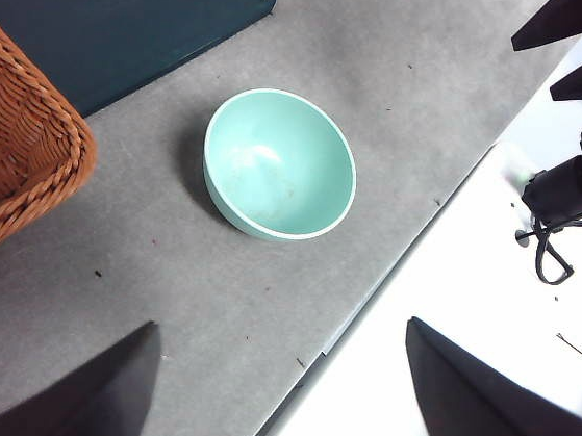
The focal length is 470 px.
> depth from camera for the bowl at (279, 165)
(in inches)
15.9
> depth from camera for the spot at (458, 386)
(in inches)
3.6
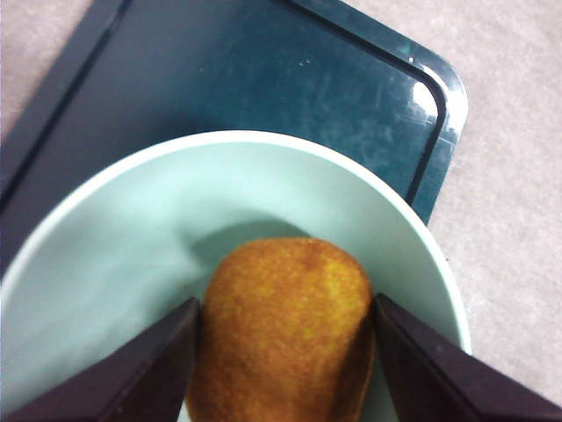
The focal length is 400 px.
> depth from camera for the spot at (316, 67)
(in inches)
7.1
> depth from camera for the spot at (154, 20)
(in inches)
6.6
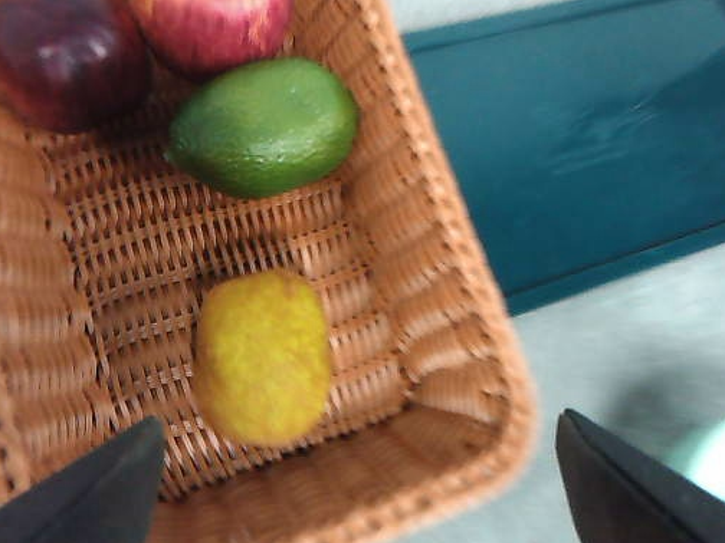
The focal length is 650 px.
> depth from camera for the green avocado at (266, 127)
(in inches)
10.5
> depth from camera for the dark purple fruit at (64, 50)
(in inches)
9.9
